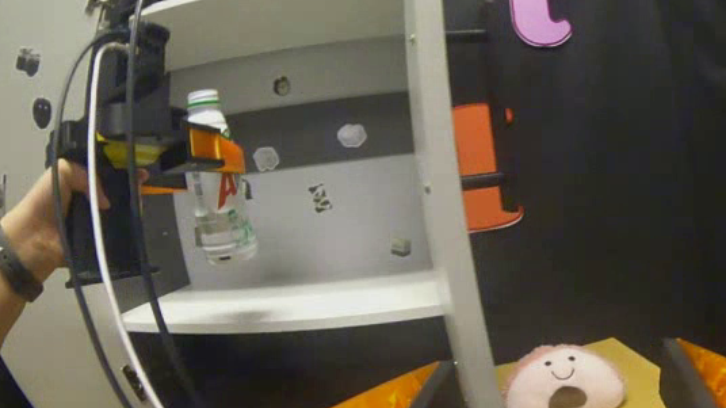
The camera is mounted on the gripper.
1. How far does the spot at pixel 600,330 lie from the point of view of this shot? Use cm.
91.5 cm
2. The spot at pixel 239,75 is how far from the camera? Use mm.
745 mm
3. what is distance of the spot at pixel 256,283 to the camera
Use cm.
75.5 cm
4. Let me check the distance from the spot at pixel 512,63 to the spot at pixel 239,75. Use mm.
583 mm
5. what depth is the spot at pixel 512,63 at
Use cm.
86.8 cm
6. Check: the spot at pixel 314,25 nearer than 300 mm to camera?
no
